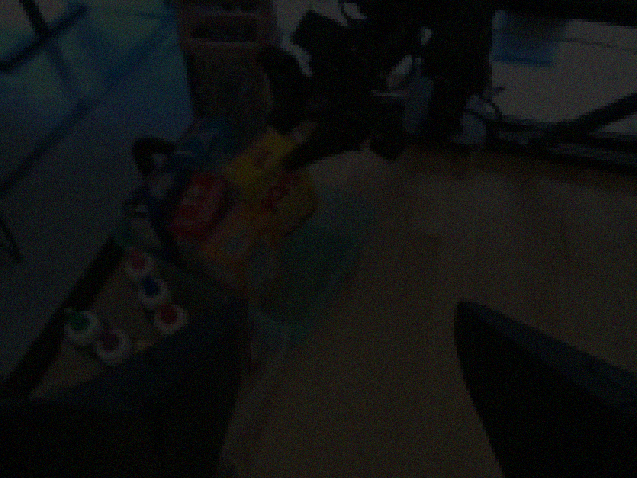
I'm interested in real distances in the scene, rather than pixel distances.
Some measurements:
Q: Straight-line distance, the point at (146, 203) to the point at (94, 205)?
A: Roughly 153.7 cm
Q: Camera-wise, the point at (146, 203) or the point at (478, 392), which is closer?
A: The point at (478, 392)
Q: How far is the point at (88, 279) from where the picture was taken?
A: Roughly 48.9 cm
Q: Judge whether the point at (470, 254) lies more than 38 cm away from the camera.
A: Yes
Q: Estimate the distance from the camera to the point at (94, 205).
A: Roughly 175.3 cm
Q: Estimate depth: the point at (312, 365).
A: Roughly 45.2 cm
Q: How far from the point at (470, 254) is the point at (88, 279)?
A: Roughly 46.4 cm
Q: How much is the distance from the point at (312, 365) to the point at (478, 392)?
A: Roughly 37.5 cm
